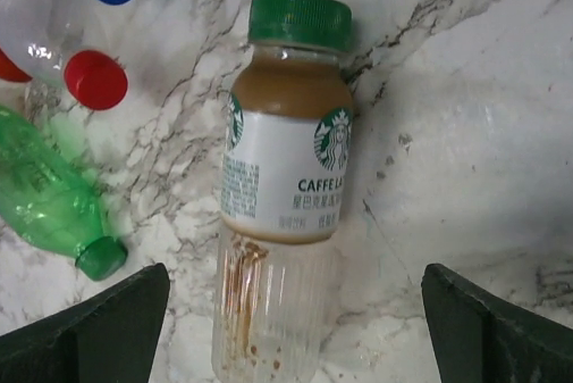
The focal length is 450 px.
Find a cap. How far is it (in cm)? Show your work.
Location: (283, 18)
Opposite edges: (251, 14), (351, 26)
Span in the image = sqrt((351 - 251)**2 + (26 - 14)**2) = 101 px
Physical span ~ 3.8 cm
Depth = focal length * physical span / span in the image = 450 * 3.8 / 101 = 16.9 cm
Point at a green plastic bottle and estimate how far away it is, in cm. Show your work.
Location: (49, 204)
Opposite edges: (7, 221), (67, 162)
Span in the image = sqrt((67 - 7)**2 + (221 - 162)**2) = 84 px
Physical span ~ 5.8 cm
Depth = focal length * physical span / span in the image = 450 * 5.8 / 84 = 31.1 cm
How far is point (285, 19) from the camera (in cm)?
16.0
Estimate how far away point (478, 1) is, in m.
0.16
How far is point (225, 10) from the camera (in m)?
0.23
